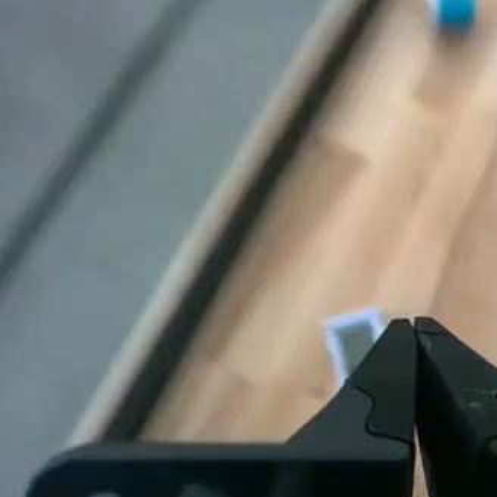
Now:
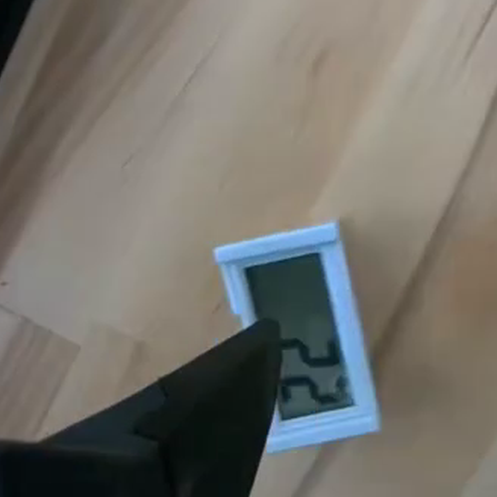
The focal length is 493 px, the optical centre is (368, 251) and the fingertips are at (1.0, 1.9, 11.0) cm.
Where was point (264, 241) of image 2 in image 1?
[349, 316]
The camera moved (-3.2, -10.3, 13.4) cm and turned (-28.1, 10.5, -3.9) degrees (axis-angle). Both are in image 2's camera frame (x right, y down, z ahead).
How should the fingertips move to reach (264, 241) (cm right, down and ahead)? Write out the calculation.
In image 1: (349, 316)
Lens distortion: small
Without the rotation = (349, 316) rotated by (28.1, -10.5, 3.9) degrees = (255, 59)
Parallax in y = 59 - 241 = -182 px
Pixels from centre = 59 - 251 = -192 px
Depth = (focal length * move down - pixels from centre * move ahead) / parallax = (493 * (-10.3) - (-192) * 13.4) / (-182) = (-5077.9 - (-2572.8)) / (-182) = -2505.1 / (-182) = 13.8 cm
Right of the camera = (x - centre x) * depth / focal length = (264 - 368) * 13.8 / 493 = -2.9 cm
Down from the camera = (y - centre y) * depth / focal length = (241 - 251) * 13.8 / 493 = -0.3 cm
Offset = (right, down, depth) - fingertips = (-2.9, -0.3, 13.8) - (1.0, 1.9, 11.0) = (-3.9, -2.2, 2.8) cm
If I closed now, would that point be between the fingertips? no
